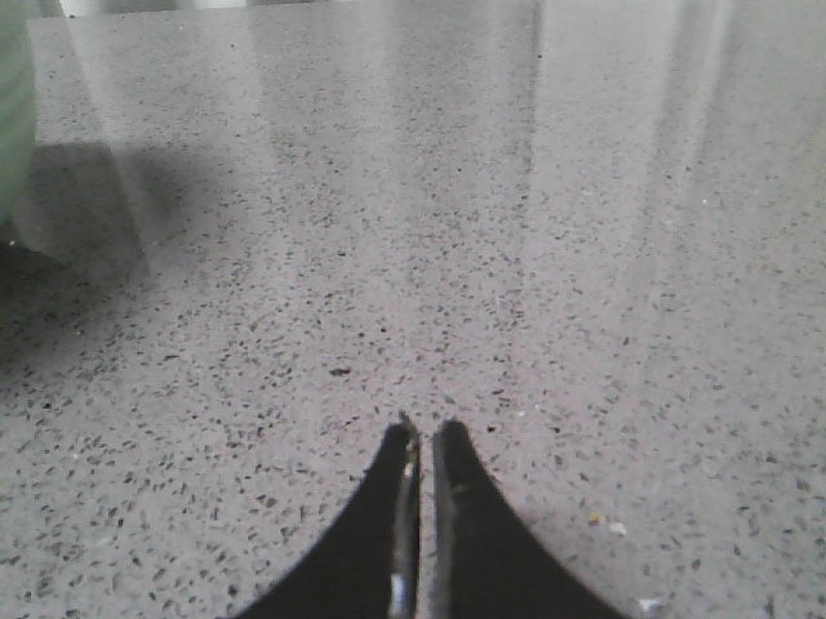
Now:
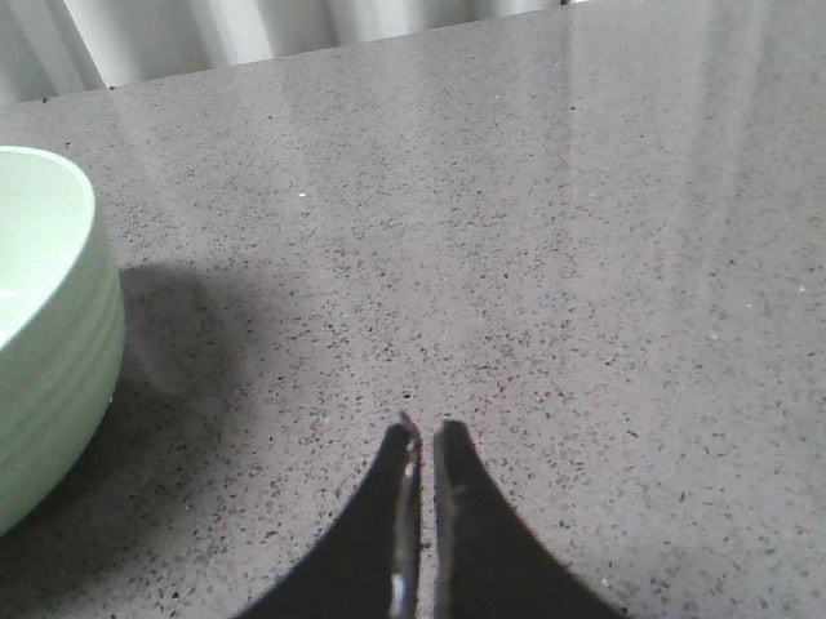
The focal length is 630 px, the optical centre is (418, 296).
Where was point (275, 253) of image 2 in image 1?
[218, 141]
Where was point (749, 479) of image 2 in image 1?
[697, 327]
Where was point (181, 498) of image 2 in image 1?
[73, 324]
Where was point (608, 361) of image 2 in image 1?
[558, 235]
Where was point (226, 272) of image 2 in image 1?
[162, 152]
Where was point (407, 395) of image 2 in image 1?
[342, 252]
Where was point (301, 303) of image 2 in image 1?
[239, 179]
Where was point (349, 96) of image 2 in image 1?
[316, 35]
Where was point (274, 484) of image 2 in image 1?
[182, 316]
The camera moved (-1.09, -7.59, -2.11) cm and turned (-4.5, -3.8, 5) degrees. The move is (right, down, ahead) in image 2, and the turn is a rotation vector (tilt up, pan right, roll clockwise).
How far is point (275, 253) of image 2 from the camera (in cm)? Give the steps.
In image 1: (218, 141)
Lens distortion: small
Without the rotation = (218, 141) rotated by (4.5, 3.8, -5) degrees = (245, 107)
Disparity in y = 107 - 253 = -146 px
Pixels from centre = 107 - 296 = -189 px
Depth = (focal length · move down - pixels from centre · move ahead) / disparity = (630 · (-7.59) - (-189) · (-2.11)) / (-146) = (-4781.7 - 398.79) / (-146) = -5180.49 / (-146) = 35.5 cm
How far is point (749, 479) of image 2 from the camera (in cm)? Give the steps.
In image 1: (697, 327)
Lens distortion: small
Without the rotation = (697, 327) rotated by (4.5, 3.8, -5) degrees = (748, 251)
Disparity in y = 251 - 479 = -228 px
Pixels from centre = 251 - 296 = -45 px
Depth = (focal length · move down - pixels from centre · move ahead) / disparity = (630 · (-7.59) - (-45) · (-2.11)) / (-228) = (-4781.7 - 94.95) / (-228) = -4876.65 / (-228) = 21.4 cm
